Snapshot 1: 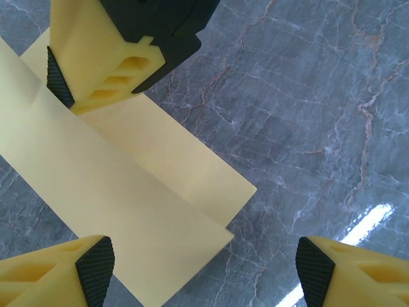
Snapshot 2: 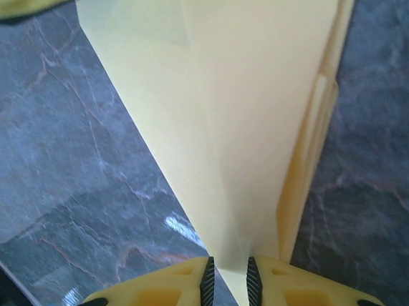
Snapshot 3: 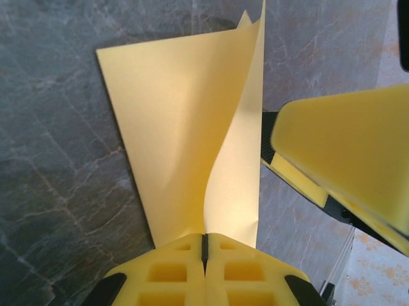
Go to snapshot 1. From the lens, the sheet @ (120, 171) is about 15.9 centimeters away.
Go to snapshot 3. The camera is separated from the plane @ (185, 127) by 9.4 centimeters.
